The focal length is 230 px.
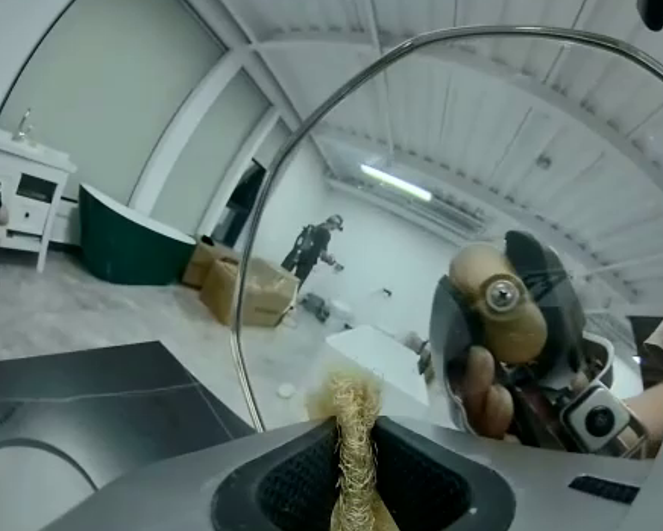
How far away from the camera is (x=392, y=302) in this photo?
429.0 centimetres

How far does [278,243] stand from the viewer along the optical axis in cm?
447.2

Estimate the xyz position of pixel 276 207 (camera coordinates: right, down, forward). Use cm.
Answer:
(-94.8, -102.6, 401.3)

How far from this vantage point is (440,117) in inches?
85.81

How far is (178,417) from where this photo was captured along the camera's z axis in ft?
0.673

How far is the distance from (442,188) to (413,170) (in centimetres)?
65.8

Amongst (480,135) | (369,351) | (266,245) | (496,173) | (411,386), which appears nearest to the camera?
(411,386)

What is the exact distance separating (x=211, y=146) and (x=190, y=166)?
14.58 inches

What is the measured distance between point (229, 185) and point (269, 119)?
109.8cm

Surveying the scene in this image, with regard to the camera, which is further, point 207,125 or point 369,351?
point 207,125

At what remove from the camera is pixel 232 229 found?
371.4cm

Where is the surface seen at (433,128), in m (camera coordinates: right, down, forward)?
(1.132, -1.641, 2.401)

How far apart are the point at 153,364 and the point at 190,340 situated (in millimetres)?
1587

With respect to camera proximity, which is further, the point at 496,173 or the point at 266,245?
the point at 266,245

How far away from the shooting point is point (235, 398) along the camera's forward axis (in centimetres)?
123.2

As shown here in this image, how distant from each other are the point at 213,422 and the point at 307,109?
3.969 meters

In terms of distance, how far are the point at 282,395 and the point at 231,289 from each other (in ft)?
3.680

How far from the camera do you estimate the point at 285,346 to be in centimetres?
237.1

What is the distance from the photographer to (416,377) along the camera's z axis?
1.583m

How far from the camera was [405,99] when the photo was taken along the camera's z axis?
2.221m

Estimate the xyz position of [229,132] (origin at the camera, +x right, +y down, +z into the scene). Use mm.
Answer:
(-1330, -1757, 2796)

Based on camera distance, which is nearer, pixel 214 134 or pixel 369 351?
pixel 369 351

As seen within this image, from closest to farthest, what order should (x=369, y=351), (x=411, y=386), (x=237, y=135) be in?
(x=411, y=386), (x=369, y=351), (x=237, y=135)
